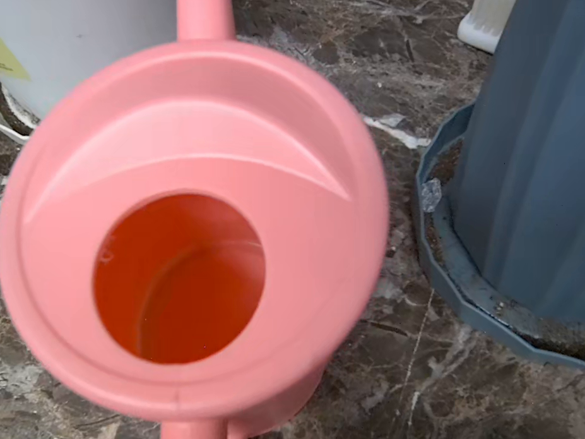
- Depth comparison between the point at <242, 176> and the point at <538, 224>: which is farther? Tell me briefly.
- Farther: the point at <538, 224>
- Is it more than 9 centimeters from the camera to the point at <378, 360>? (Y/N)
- Y
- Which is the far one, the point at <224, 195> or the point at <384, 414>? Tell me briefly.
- I'd go with the point at <384, 414>.
